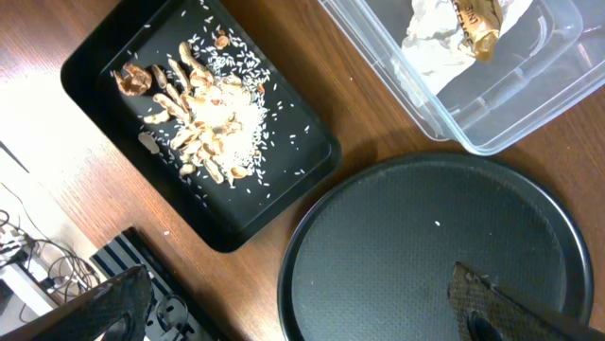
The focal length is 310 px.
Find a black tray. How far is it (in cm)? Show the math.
Location: (142, 31)
Edges: (138, 168), (262, 53)
Size in the image = √((262 − 138)² + (168 − 53)²) = 169 px
Real size ≈ 19.4 cm
Depth = focal length × real size ÷ size in the image = 310 × 19.4 ÷ 169 = 35.6 cm
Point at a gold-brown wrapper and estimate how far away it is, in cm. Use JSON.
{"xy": [479, 27], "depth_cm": 28.5}
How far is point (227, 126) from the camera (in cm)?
35.8
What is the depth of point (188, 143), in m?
0.364
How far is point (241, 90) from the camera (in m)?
0.350
